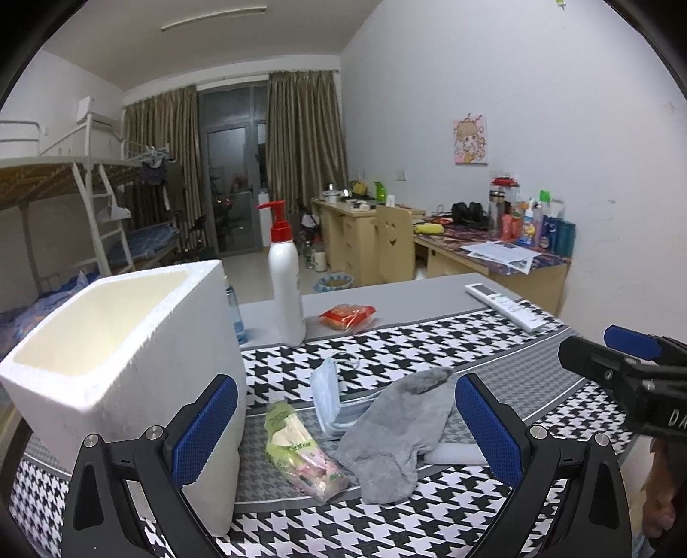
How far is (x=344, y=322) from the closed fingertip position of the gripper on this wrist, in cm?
26.1

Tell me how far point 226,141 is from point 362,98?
6.363ft

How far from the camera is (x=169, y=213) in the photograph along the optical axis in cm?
271.9

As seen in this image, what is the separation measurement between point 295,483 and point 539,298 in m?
0.981

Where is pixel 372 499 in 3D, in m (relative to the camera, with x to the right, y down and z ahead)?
(0.021, 0.157, 0.164)

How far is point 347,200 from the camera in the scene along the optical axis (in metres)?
2.533

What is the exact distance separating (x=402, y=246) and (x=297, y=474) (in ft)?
3.417

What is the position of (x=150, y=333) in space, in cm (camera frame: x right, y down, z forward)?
(-9.1, 1.6, 9.8)

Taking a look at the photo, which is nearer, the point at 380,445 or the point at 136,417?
the point at 136,417

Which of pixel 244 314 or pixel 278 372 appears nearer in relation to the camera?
pixel 278 372

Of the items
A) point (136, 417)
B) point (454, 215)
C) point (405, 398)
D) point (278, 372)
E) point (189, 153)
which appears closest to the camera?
point (136, 417)

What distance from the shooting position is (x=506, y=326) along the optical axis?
15.09 inches

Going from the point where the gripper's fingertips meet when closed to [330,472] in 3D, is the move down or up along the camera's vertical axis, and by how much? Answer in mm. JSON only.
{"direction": "down", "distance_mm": 98}

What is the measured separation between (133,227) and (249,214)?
1.781 m

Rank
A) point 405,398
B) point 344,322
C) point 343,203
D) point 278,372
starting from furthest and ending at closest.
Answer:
point 343,203 → point 344,322 → point 278,372 → point 405,398

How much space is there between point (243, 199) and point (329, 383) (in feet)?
12.195

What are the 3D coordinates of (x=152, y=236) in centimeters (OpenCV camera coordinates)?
(-236.2, -77.1, 254.0)

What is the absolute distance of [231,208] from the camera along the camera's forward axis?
335.3 cm

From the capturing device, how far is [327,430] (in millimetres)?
227

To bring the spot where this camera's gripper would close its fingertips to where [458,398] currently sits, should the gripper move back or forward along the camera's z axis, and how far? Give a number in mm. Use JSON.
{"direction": "back", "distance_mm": 29}

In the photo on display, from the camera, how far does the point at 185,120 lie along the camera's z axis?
245.2 cm

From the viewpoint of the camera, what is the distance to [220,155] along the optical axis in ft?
9.864

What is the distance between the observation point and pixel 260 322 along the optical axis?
1.404ft

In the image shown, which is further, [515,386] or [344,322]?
[344,322]

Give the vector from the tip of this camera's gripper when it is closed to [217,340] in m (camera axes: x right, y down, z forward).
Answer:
(-0.100, -0.003, 0.058)

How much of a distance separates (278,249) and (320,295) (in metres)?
0.205

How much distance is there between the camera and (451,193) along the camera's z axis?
1.507 metres
